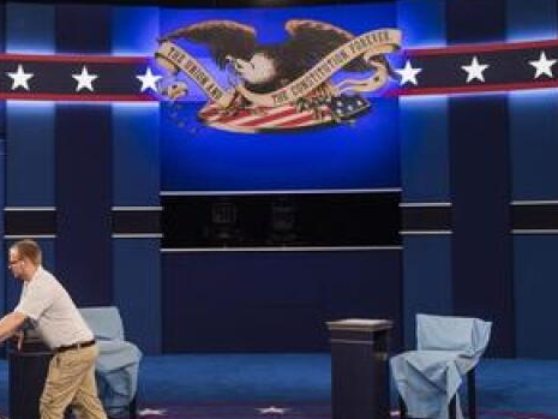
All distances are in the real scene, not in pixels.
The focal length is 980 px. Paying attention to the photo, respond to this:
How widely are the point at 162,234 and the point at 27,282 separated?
22.3ft

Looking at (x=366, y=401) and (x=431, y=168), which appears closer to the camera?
(x=366, y=401)

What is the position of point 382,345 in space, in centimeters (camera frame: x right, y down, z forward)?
(81, 108, 796)

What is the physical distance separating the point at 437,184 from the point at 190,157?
3.28 m

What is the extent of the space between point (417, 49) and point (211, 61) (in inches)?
106

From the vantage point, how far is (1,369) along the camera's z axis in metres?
11.9

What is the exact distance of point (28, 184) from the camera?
12.6m

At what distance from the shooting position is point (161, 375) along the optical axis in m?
11.5

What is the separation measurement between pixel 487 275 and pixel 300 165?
2.82 metres

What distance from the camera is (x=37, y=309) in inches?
247

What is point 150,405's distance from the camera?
9.62 m

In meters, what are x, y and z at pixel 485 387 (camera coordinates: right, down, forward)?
(2.19, 1.92, 10.92)

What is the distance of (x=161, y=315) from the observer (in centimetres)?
1321

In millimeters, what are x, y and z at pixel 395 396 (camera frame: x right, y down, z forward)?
(1153, 1890, 10093)

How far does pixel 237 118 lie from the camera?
13.4 meters

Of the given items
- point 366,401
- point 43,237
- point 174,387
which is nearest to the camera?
point 366,401

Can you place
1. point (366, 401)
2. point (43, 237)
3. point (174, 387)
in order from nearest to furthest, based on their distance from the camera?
point (366, 401) < point (174, 387) < point (43, 237)

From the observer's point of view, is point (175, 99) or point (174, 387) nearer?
point (174, 387)

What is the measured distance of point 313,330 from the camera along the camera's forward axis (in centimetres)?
1344

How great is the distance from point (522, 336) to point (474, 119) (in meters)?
2.88

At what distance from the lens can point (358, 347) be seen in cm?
785

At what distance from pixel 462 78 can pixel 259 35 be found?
271 cm
